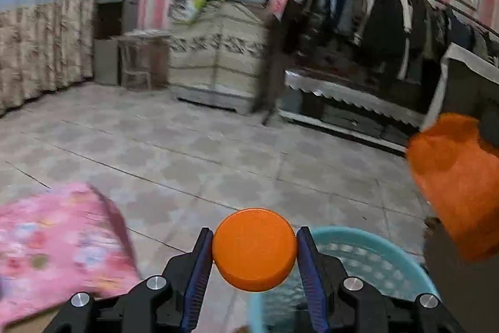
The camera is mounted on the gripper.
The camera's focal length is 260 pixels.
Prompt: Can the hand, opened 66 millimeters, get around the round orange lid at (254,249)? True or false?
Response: True

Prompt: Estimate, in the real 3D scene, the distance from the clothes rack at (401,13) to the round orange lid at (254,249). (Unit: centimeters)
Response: About 188.3 centimeters

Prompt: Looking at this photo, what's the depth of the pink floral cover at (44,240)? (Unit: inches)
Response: About 9.7 inches

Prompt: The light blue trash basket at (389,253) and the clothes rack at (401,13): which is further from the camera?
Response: The clothes rack

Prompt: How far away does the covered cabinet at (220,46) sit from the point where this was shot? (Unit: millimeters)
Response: About 1739 millimeters

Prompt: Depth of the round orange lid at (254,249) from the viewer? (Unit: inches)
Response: About 4.3 inches

